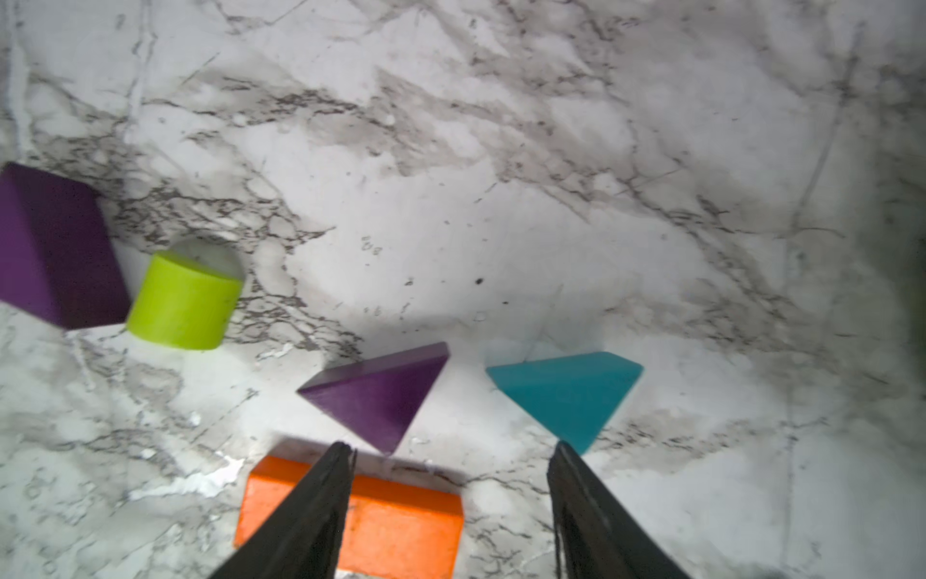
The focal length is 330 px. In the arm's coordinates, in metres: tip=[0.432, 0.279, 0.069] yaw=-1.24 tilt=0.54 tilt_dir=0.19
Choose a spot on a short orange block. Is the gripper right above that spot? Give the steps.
Short orange block: at (403, 527)
Where the gripper would land: (446, 411)
Error right in the image ≈ -0.018 m
Error up in the image ≈ -0.040 m
Image right, in the arm's axes = (cos(yaw), sin(yaw)) = (cos(-1.24), sin(-1.24)) = (0.325, -0.946)
Image up, in the arm's axes = (-sin(yaw), cos(yaw)) = (0.946, 0.325)
Move = error right × image right + error up × image up = -0.018 × (0.325, -0.946) + (-0.040) × (0.946, 0.325) = (-0.044, 0.004) m
New position = tip + move = (0.432, 0.279) + (-0.044, 0.004) = (0.388, 0.283) m
Distance to move = √((-0.044)² + 0.004²) = 0.044 m
Lined up (within 0.02 m)? 0.044 ≥ 0.02, so no
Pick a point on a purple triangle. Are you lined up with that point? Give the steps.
Purple triangle: at (371, 394)
Where the gripper would land: (446, 411)
Error right in the image ≈ -0.030 m
Error up in the image ≈ 0.014 m
Image right, in the arm's axes = (cos(yaw), sin(yaw)) = (cos(-1.24), sin(-1.24)) = (0.325, -0.946)
Image up, in the arm's axes = (-sin(yaw), cos(yaw)) = (0.946, 0.325)
Move = error right × image right + error up × image up = -0.030 × (0.325, -0.946) + 0.014 × (0.946, 0.325) = (0.003, 0.033) m
New position = tip + move = (0.432, 0.279) + (0.003, 0.033) = (0.435, 0.312) m
Distance to move = √(0.003² + 0.033²) = 0.033 m
Lined up (within 0.02 m)? 0.033 ≥ 0.02, so no
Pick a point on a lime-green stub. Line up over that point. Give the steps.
Lime-green stub: at (188, 296)
Where the gripper would land: (446, 411)
Error right in the image ≈ -0.102 m
Error up in the image ≈ 0.048 m
Image right, in the arm's axes = (cos(yaw), sin(yaw)) = (cos(-1.24), sin(-1.24)) = (0.325, -0.946)
Image up, in the arm's axes = (-sin(yaw), cos(yaw)) = (0.946, 0.325)
Move = error right × image right + error up × image up = -0.102 × (0.325, -0.946) + 0.048 × (0.946, 0.325) = (0.012, 0.112) m
New position = tip + move = (0.432, 0.279) + (0.012, 0.112) = (0.444, 0.391) m
Distance to move = √(0.012² + 0.112²) = 0.113 m
Lined up before the move (within 0.02 m)? 0.113 ≥ 0.02, so no
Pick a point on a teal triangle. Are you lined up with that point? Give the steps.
Teal triangle: at (570, 391)
Where the gripper would land: (446, 411)
Error right in the image ≈ 0.045 m
Error up in the image ≈ 0.015 m
Image right, in the arm's axes = (cos(yaw), sin(yaw)) = (cos(-1.24), sin(-1.24)) = (0.325, -0.946)
Image up, in the arm's axes = (-sin(yaw), cos(yaw)) = (0.946, 0.325)
Move = error right × image right + error up × image up = 0.045 × (0.325, -0.946) + 0.015 × (0.946, 0.325) = (0.029, -0.038) m
New position = tip + move = (0.432, 0.279) + (0.029, -0.038) = (0.461, 0.241) m
Distance to move = √(0.029² + (-0.038)²) = 0.048 m
Lined up (within 0.02 m)? 0.048 ≥ 0.02, so no
